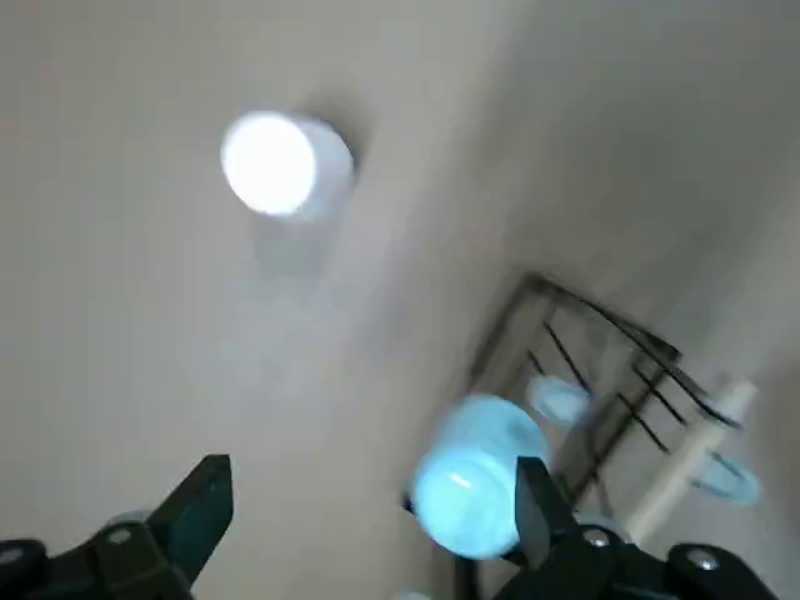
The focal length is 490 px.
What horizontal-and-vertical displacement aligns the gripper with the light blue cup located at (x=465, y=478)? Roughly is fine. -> Right: 4 cm, down: 4 cm.
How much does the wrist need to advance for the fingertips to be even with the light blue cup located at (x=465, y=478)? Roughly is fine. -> 8 cm.
